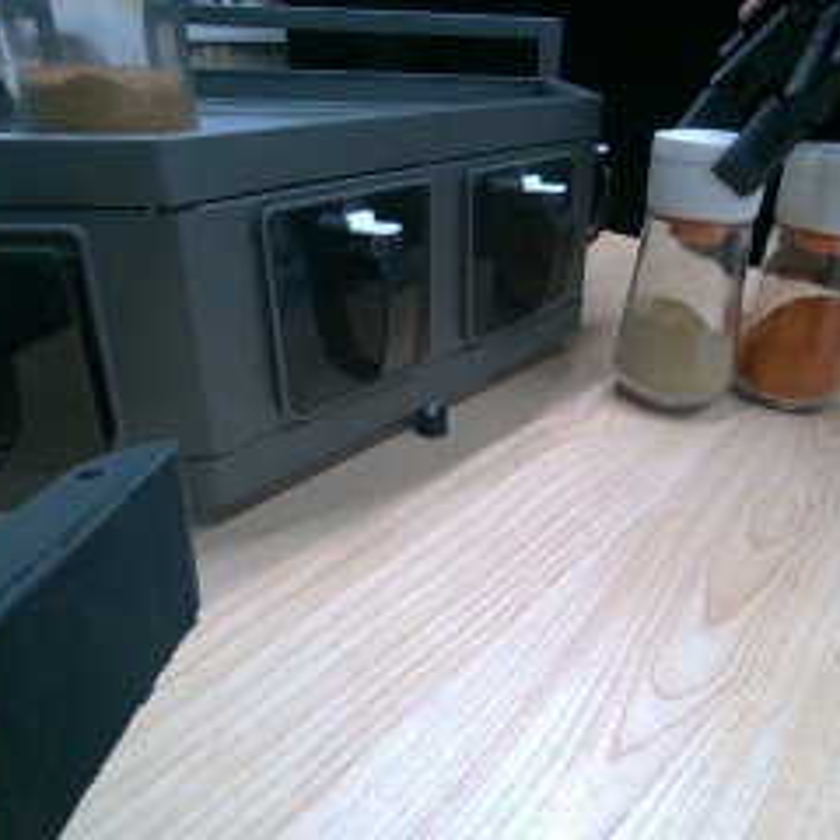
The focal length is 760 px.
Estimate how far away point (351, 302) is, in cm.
32.4
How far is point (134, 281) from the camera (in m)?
0.265
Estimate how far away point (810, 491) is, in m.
0.379
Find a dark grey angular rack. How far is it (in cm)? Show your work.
Position in the image: (260, 159)
Endpoints: (156, 137), (207, 515)
Size in the image = √((207 − 156)² + (515 − 137)²) = 381 px
Real size ≈ 14.7 cm
Distance = focal length × real size ÷ size in the image = 760 × 14.7 ÷ 381 = 29.3 cm
